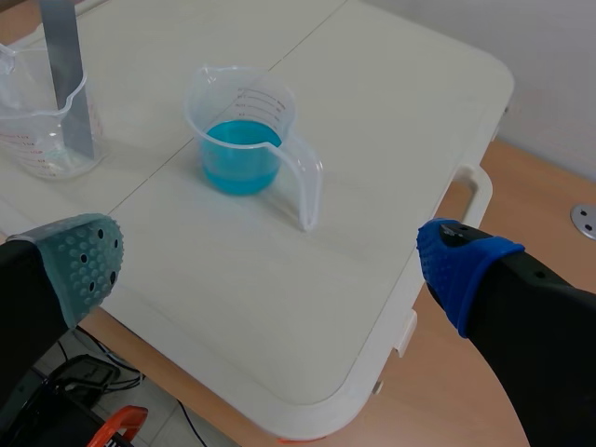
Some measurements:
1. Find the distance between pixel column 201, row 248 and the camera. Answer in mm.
319 millimeters
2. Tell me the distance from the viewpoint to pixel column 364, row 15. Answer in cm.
51.0 centimeters
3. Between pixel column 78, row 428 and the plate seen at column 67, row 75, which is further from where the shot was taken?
pixel column 78, row 428
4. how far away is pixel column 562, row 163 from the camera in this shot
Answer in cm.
70.1 centimeters
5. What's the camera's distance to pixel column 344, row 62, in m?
0.457 meters
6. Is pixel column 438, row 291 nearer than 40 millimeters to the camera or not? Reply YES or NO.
NO
